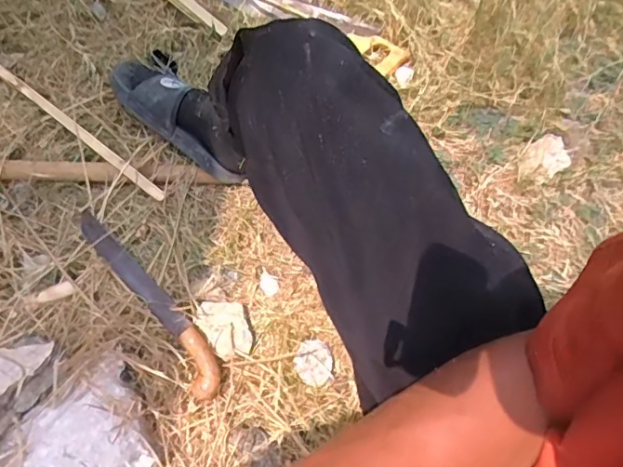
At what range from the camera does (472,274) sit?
386mm

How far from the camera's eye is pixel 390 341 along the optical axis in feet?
1.35

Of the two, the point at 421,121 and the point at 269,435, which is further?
the point at 421,121

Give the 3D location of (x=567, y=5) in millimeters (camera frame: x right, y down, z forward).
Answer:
(425, -379, 858)

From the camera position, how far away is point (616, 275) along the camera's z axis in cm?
28.9

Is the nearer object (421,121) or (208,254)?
(208,254)

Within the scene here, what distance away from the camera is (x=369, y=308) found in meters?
0.41

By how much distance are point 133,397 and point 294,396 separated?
21.0cm

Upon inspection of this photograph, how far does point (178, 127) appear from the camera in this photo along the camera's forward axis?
79.9 cm

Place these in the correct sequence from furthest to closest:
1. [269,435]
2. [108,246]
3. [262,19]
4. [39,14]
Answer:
[262,19], [39,14], [108,246], [269,435]

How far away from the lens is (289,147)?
0.38 meters

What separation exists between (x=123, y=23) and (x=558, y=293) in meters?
0.84

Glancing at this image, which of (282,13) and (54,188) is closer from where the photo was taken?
(54,188)

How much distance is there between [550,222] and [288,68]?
0.61 m

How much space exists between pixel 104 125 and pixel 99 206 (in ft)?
0.45

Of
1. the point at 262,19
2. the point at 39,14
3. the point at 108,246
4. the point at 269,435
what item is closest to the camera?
the point at 269,435

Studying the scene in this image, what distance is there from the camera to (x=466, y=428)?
288mm

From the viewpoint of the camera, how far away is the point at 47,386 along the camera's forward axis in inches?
25.49

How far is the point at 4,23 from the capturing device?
0.84 m

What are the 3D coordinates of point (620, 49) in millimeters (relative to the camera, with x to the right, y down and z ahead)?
(539, -320, 901)

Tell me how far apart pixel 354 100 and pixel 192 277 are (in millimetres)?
484

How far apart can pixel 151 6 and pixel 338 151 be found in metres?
0.72

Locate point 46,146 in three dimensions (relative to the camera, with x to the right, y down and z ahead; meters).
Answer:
(-0.415, -0.136, 0.811)
